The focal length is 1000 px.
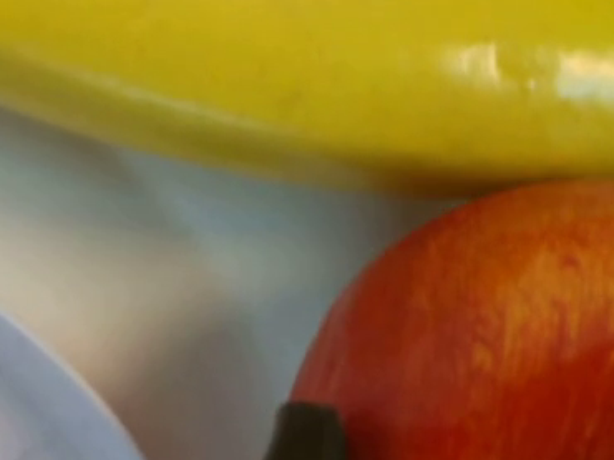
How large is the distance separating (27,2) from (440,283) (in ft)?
0.216

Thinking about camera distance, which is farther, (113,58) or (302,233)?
(302,233)

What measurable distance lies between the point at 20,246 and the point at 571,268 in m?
0.100

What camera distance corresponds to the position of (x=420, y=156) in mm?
141

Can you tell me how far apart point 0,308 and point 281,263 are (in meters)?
0.047

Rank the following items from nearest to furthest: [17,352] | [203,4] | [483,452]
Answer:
1. [483,452]
2. [203,4]
3. [17,352]

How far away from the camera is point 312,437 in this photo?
10.4 cm

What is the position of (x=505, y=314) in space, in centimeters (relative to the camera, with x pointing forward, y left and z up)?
(10.6, -2.1, -0.9)

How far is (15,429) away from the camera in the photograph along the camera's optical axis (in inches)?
6.76

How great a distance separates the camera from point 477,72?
0.446 ft

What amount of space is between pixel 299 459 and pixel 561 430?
0.090ft

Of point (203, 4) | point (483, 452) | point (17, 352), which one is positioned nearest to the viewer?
point (483, 452)

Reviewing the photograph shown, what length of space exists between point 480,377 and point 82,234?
0.088m

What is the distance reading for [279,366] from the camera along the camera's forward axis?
174mm

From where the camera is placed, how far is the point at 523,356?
0.104 meters

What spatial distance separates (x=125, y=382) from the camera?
172 millimetres

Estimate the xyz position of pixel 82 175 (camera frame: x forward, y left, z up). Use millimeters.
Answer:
(169, 38, 9)

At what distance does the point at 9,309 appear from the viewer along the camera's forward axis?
0.565 ft

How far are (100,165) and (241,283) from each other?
31mm

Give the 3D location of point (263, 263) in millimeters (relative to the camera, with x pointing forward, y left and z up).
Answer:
(172, 8, -6)

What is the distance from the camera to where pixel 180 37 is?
13.3 cm

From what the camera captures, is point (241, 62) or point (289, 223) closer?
point (241, 62)

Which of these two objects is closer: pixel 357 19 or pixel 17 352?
pixel 357 19
